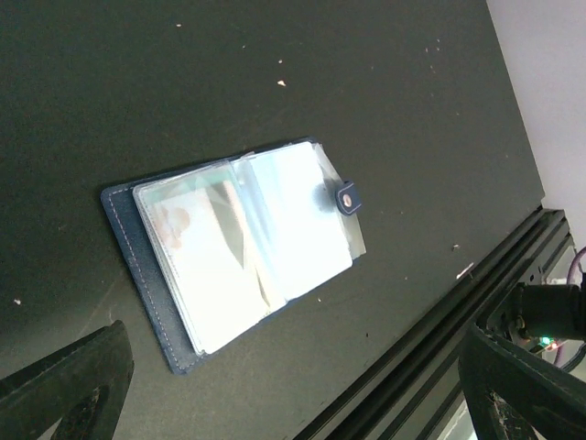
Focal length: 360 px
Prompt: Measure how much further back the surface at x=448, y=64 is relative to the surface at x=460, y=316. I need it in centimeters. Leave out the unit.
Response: 7.3

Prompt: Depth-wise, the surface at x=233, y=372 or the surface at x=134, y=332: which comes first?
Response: surface at x=134, y=332

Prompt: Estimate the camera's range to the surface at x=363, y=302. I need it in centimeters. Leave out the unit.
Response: 28.5

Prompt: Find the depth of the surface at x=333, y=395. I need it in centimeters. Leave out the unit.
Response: 25.2

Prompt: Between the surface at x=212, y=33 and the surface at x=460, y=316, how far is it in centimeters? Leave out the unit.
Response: 34.7

